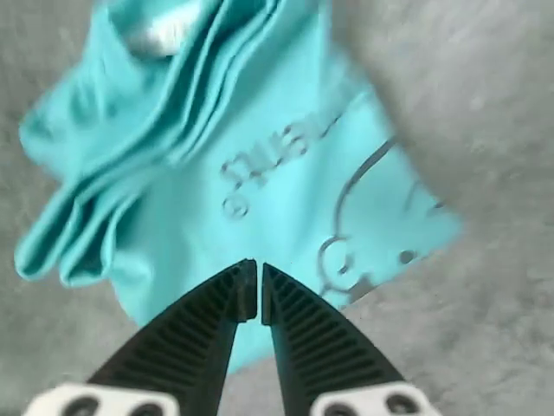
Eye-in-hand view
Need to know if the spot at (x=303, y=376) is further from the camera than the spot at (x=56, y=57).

no

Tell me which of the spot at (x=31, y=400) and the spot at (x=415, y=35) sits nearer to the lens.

the spot at (x=415, y=35)

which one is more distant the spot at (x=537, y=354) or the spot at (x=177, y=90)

the spot at (x=537, y=354)

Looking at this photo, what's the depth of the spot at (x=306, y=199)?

approx. 17.8 centimetres

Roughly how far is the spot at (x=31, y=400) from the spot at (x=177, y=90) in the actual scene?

approx. 22.4 centimetres

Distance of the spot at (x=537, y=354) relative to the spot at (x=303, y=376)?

approx. 20.9 centimetres

